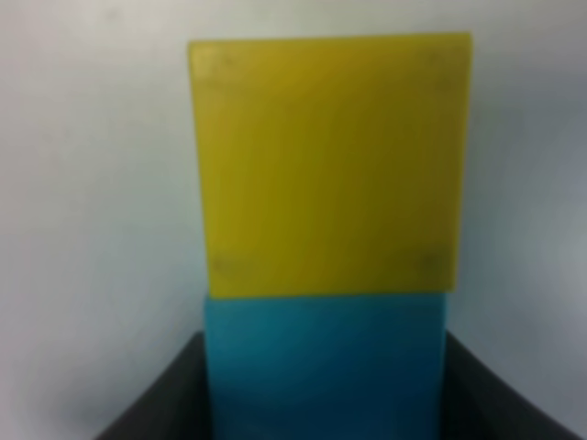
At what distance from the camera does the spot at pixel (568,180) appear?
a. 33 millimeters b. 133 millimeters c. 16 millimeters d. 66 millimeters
b
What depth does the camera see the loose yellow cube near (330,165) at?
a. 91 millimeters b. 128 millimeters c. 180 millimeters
a
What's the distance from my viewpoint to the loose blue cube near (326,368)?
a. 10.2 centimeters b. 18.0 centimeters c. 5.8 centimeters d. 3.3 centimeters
a
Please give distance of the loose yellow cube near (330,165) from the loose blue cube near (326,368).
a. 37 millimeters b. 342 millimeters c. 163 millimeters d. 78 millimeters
a
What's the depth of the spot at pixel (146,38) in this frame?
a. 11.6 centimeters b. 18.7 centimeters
a
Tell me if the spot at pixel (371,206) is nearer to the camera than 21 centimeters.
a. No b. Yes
b
